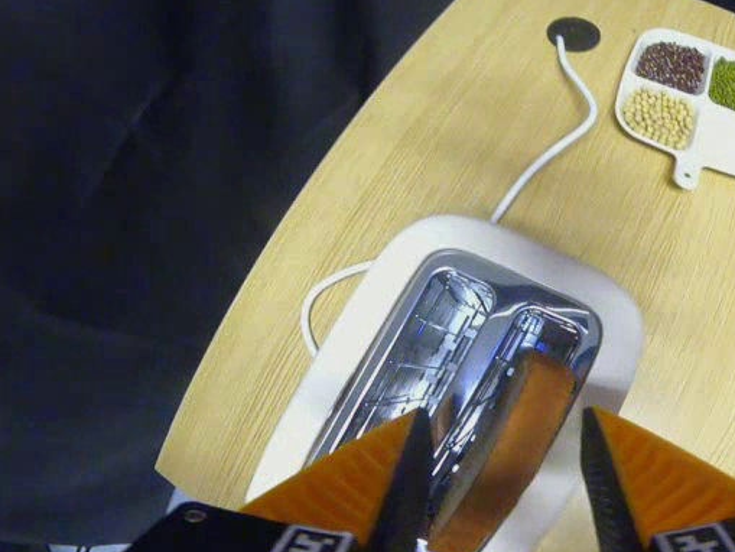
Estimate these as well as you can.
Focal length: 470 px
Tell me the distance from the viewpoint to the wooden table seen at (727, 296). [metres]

Approximately 0.292m

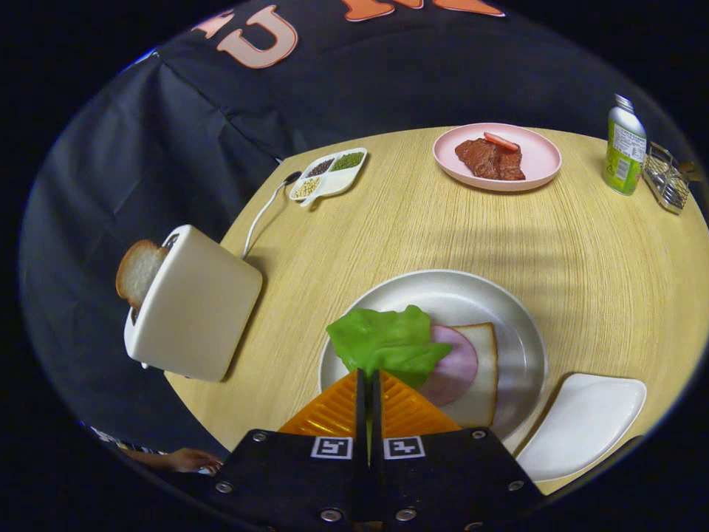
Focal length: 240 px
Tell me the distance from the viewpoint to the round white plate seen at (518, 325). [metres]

Approximately 0.160m

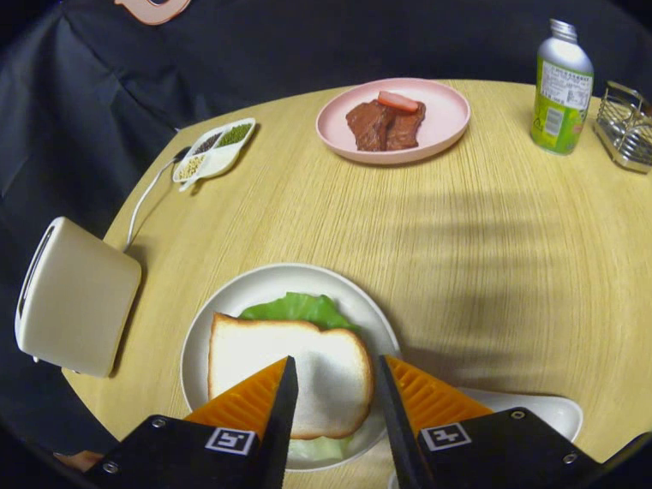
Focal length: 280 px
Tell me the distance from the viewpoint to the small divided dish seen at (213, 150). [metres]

Approximately 0.448m

